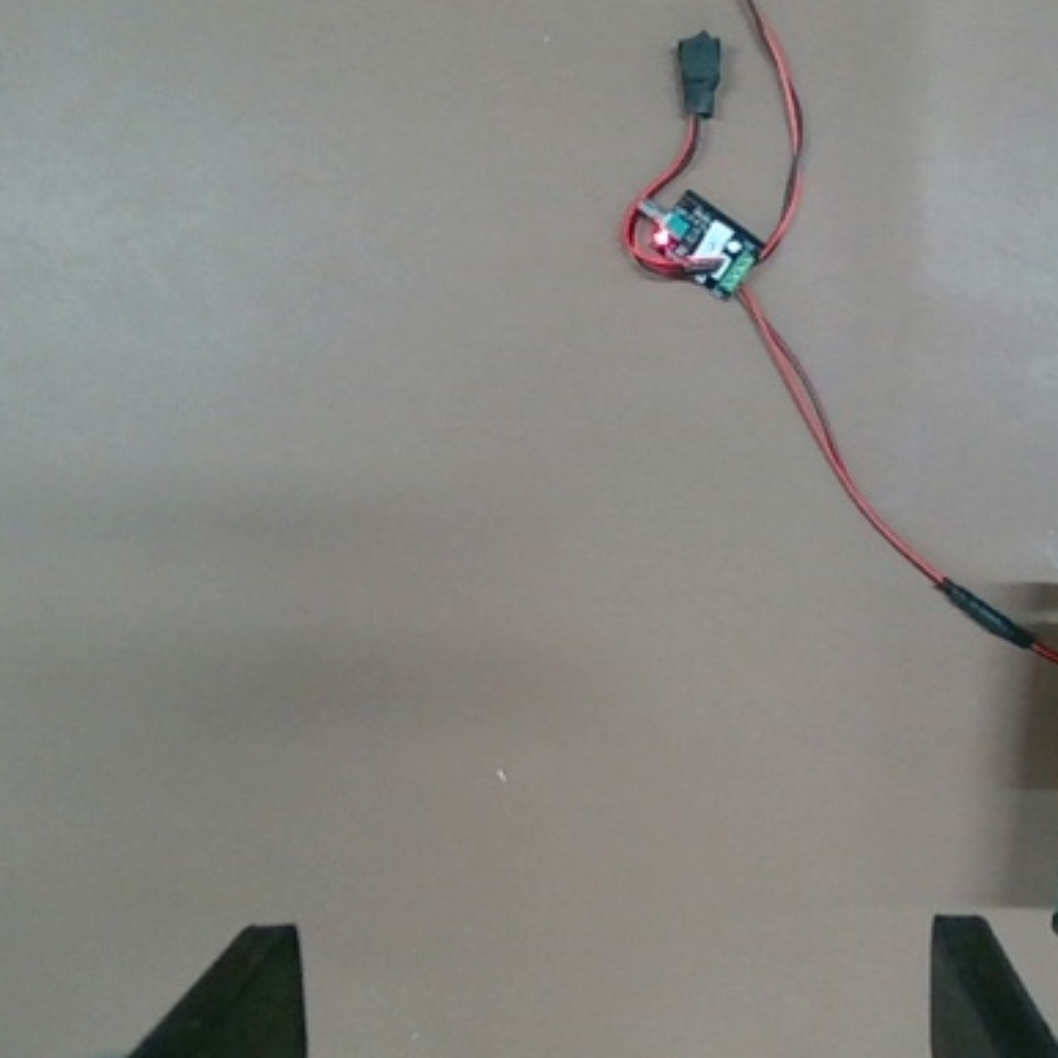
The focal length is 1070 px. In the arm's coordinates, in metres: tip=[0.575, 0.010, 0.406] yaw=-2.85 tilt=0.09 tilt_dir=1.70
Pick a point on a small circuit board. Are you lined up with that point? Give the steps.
Small circuit board: pixel (702, 234)
Where the gripper would land: (682, 524)
Gap right in the picture ≈ 0.014 m
Gap up in the picture ≈ 0.149 m
Picture right, in the arm's axes = (cos(yaw), sin(yaw)) = (cos(-2.85), sin(-2.85)) = (-0.958, -0.287)
Picture up, in the arm's axes = (-sin(yaw), cos(yaw)) = (0.287, -0.958)
Move = gap right × picture right + gap up × picture up = 0.014 × (-0.958, -0.287) + 0.149 × (0.287, -0.958) = (0.029, -0.147) m
New position = tip + move = (0.575, 0.010) + (0.029, -0.147) = (0.604, -0.137) m
Length of the move = √(0.029² + (-0.147)²) = 0.150 m
Lined up (within 0.02 m)? 0.150 ≥ 0.02, so no
